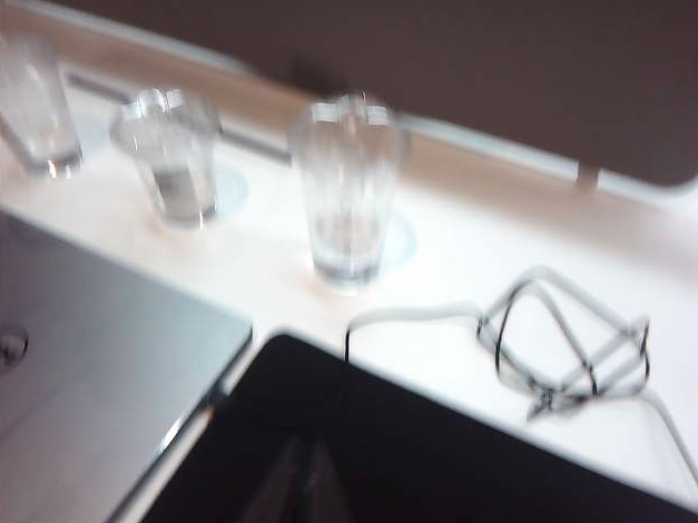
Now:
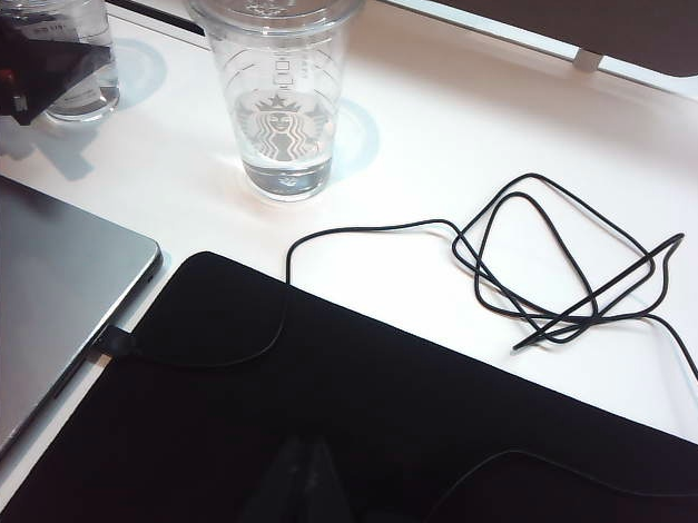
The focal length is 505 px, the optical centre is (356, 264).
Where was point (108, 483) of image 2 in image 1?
[212, 510]
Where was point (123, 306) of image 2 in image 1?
[223, 375]
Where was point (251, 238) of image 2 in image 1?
[316, 322]
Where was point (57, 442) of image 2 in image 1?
[174, 476]
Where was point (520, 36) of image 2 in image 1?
[531, 159]
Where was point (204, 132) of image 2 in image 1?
[280, 237]
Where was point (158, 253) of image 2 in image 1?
[250, 335]
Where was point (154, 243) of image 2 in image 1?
[246, 324]
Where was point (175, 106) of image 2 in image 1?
[257, 215]
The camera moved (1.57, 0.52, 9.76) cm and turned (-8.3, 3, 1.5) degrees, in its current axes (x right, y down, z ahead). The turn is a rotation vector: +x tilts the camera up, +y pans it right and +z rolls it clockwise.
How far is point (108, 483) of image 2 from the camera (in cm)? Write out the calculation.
In image 1: (212, 510)
Lens distortion: small
Corrected for the turn = (212, 510) rotated by (8.3, -3, -1.5) degrees = (197, 432)
Shift in x = 197 - 108 = 89 px
Pixels from centre = 197 - 356 = -159 px
Depth = (focal length * move right - pixels from centre * move ahead) / shift = (505 * 1.57 - (-159) * 9.76) / 89 = (792.85 - (-1551.84)) / 89 = 2344.69 / 89 = 26.3 cm
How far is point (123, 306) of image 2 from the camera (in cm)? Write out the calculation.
In image 1: (223, 375)
Lens distortion: small
Corrected for the turn = (223, 375) rotated by (8.3, -3, -1.5) degrees = (199, 305)
Shift in x = 199 - 123 = 76 px
Pixels from centre = 199 - 356 = -157 px
Depth = (focal length * move right - pixels from centre * move ahead) / shift = (505 * 1.57 - (-157) * 9.76) / 76 = (792.85 - (-1532.32)) / 76 = 2325.17 / 76 = 30.6 cm
